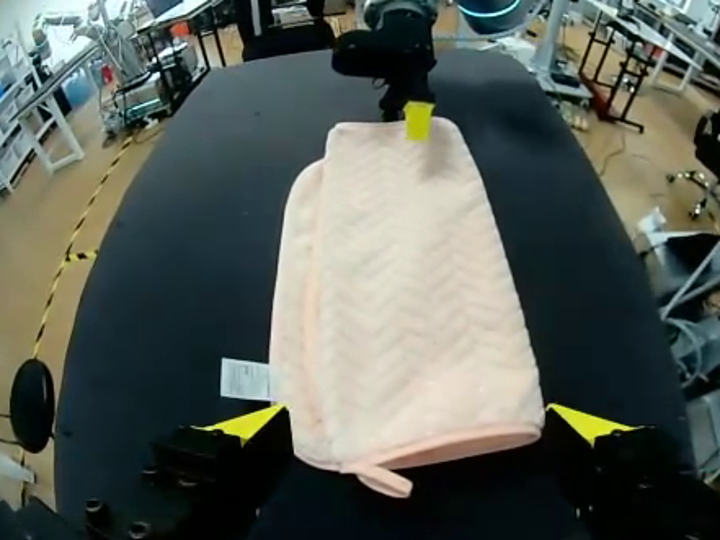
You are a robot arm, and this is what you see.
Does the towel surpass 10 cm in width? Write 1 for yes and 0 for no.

1

